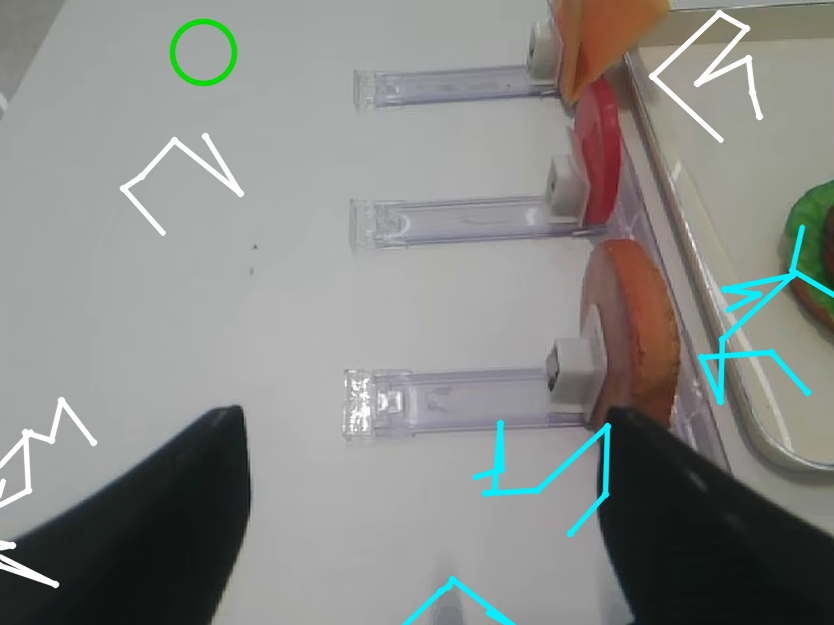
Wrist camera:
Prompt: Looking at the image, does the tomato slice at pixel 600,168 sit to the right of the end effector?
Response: Yes.

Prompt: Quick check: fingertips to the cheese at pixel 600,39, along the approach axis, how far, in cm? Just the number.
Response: 36.8

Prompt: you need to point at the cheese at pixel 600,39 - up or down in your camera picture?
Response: up

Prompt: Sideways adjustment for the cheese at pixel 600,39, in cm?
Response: 12.7 to the right

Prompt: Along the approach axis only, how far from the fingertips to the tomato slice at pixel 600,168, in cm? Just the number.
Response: 25.2

